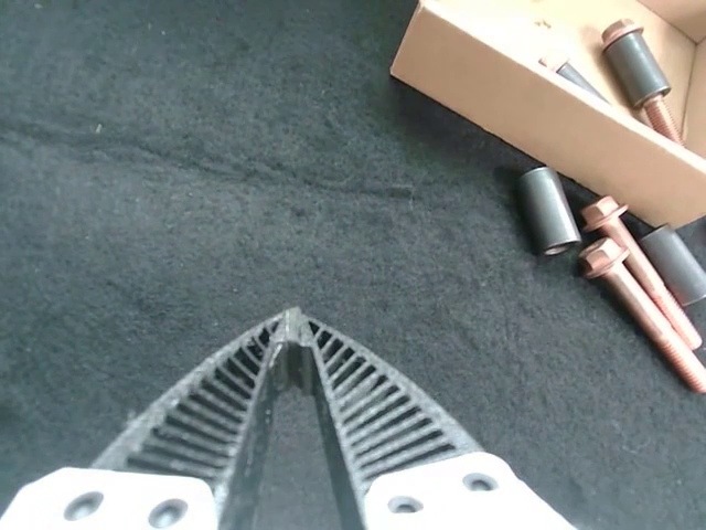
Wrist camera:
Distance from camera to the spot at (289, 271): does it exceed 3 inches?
Yes
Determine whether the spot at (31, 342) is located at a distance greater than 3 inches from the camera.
Yes
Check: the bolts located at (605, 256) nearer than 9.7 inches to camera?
Yes
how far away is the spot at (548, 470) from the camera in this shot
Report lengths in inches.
I'd say 6.8 inches.
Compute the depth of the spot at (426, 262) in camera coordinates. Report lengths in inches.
The spot at (426, 262) sits about 7.4 inches away.
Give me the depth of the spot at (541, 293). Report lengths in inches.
Approximately 7.8 inches.
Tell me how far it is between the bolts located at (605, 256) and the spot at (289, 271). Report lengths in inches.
4.8 inches
